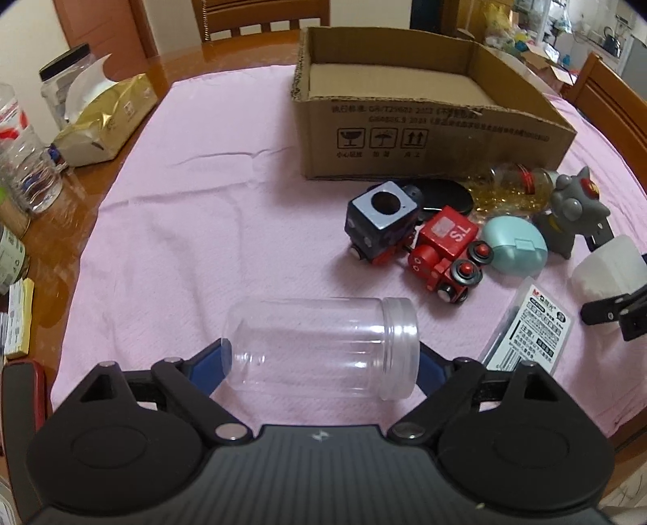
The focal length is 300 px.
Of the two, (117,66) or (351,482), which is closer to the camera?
(351,482)

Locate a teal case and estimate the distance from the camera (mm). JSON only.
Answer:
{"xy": [514, 246], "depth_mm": 180}

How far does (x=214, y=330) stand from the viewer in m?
0.179

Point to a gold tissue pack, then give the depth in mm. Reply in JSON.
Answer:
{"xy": [105, 121], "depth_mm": 251}

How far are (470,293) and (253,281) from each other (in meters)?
0.147

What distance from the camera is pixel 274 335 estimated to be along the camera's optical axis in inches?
5.08

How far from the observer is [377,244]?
16.5cm

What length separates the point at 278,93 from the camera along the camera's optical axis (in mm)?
319

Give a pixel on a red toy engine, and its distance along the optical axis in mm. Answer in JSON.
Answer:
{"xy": [445, 250], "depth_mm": 173}

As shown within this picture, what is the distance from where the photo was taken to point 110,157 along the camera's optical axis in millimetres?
276

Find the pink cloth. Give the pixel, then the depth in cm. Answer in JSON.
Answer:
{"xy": [210, 210], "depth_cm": 22.8}

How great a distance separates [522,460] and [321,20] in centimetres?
94.3

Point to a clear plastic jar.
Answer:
(323, 351)

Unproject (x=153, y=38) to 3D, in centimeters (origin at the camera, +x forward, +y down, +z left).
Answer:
(137.6, -163.5, 116.4)

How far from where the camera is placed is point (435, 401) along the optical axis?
0.233 feet

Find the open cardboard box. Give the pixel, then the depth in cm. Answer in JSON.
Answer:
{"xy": [404, 137], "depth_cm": 19.9}

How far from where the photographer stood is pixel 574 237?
189 mm

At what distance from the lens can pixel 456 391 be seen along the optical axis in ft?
0.246

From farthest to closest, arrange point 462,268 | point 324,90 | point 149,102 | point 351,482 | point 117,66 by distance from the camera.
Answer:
1. point 117,66
2. point 149,102
3. point 324,90
4. point 462,268
5. point 351,482

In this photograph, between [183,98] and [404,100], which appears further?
[183,98]

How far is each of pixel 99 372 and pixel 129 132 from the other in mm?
347

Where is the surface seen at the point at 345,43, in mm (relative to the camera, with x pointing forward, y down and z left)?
(318, -306, -34)

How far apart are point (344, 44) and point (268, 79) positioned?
4.49 inches
